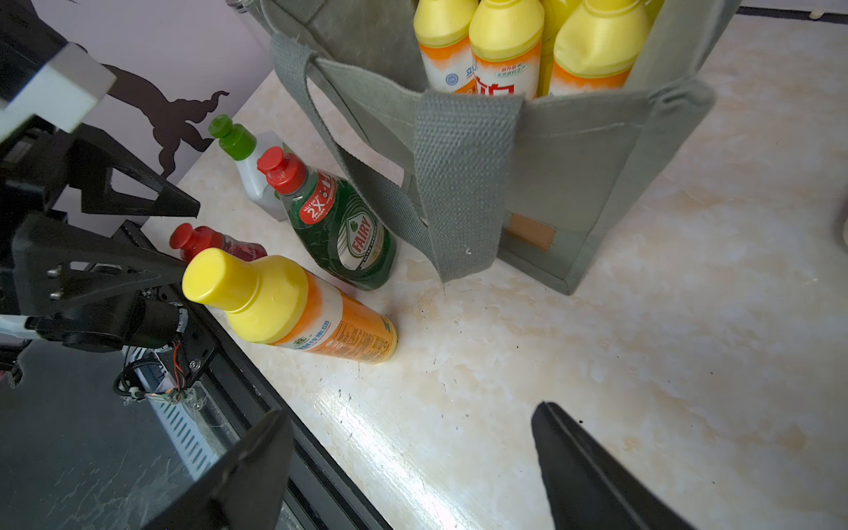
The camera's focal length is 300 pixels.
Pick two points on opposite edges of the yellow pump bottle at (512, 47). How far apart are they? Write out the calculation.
Physical span ≈ 5.2 cm
Edges: (471, 43), (540, 50)
Span in pixels = √((540 - 471)² + (50 - 43)²) = 69 px
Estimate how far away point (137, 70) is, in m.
0.538
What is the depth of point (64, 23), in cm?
45.7
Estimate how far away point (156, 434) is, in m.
0.406
